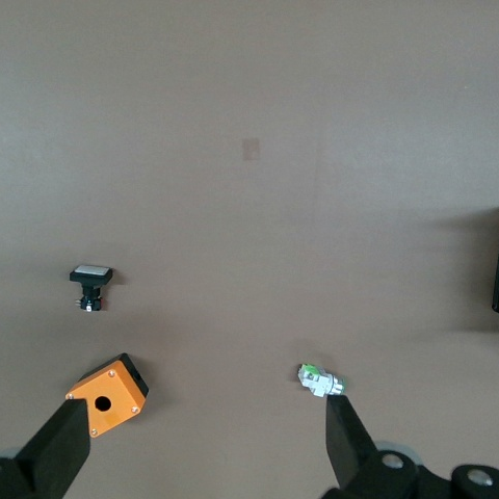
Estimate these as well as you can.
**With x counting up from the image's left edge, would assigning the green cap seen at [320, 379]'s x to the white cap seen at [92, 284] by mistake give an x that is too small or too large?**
too large

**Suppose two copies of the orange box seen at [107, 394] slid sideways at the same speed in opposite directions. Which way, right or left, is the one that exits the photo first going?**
left

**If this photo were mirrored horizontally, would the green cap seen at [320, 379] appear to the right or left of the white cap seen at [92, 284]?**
left

